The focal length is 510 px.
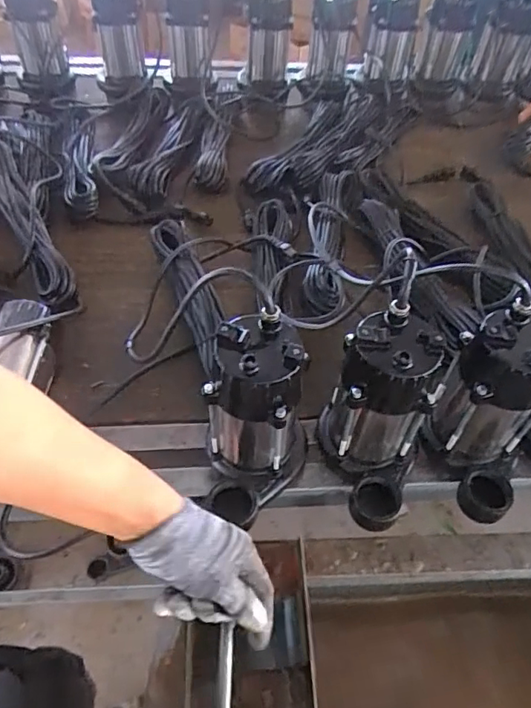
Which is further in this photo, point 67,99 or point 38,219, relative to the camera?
point 67,99

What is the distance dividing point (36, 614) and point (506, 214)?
1334mm

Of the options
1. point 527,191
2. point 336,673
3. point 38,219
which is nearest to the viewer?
point 336,673

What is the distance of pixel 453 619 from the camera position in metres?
0.703

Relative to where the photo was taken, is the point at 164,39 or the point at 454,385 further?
the point at 164,39

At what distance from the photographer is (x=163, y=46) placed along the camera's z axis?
1.103 m

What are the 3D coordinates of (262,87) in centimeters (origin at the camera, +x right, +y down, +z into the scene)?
(-0.6, -58.3, 111.0)

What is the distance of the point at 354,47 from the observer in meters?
1.046

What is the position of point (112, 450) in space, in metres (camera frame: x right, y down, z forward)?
(-0.128, 0.080, 0.431)

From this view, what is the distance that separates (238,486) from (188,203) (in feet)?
1.856

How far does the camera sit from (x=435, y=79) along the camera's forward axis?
1111 mm

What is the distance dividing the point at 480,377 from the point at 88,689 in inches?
26.56

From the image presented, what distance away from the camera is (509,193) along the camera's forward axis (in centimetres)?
90.6

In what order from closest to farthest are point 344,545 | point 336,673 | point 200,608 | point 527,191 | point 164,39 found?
point 200,608, point 344,545, point 336,673, point 527,191, point 164,39

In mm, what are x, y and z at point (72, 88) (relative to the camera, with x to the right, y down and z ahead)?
(-444, -612, 1169)

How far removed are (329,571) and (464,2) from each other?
107.6 centimetres

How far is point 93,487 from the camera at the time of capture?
1.326 ft

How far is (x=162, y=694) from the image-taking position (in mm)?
487

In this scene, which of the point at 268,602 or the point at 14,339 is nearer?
the point at 268,602

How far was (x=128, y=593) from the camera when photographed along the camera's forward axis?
3.641 ft

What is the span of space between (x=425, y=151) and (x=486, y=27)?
0.929ft

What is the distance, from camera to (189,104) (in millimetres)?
1032

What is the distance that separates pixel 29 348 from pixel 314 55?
2.633 feet
